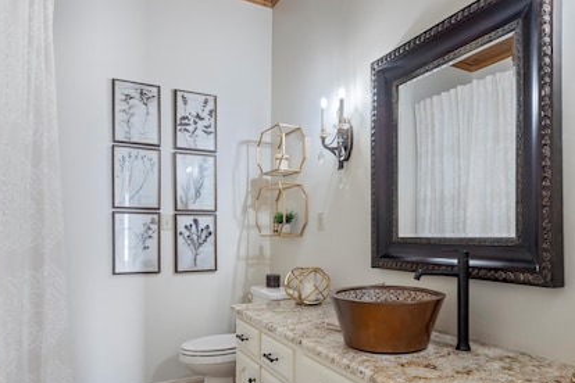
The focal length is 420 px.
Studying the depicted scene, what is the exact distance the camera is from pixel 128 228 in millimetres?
2892

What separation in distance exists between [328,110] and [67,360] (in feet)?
6.36

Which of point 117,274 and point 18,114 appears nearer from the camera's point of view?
point 18,114

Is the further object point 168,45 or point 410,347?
point 168,45

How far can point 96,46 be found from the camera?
9.61 feet

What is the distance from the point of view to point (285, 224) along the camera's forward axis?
9.75 ft

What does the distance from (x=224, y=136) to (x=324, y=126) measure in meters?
1.00

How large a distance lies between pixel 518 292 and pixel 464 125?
25.9 inches

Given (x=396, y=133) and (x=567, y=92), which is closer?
(x=567, y=92)

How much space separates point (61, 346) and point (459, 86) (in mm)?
2172

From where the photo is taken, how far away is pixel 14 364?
1776mm

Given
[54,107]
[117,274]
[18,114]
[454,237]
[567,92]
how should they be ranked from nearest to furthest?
[567,92] → [454,237] → [18,114] → [54,107] → [117,274]

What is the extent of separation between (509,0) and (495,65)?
0.69 feet

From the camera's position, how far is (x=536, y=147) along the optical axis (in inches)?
50.4

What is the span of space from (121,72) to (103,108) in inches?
11.2

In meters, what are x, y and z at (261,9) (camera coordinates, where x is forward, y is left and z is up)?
(3.48, 0.19, 1.45)

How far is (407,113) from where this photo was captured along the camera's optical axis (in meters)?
1.90

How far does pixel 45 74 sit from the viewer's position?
2201 millimetres

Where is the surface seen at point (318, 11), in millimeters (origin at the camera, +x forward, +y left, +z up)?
(2772, -211, 1153)

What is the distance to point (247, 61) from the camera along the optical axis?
3.40 metres

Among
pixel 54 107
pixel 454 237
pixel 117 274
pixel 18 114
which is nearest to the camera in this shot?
pixel 454 237

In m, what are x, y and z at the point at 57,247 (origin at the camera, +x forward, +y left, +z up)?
(2.12, 1.11, -0.28)

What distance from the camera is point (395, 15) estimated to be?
6.68 feet
